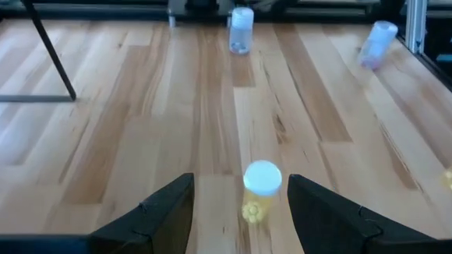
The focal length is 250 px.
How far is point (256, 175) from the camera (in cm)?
18.5
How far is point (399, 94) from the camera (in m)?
0.355
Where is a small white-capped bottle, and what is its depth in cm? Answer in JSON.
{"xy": [242, 14], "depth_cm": 37.2}
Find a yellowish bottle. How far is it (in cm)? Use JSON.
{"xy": [262, 175], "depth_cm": 18.4}
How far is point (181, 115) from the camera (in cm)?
31.1
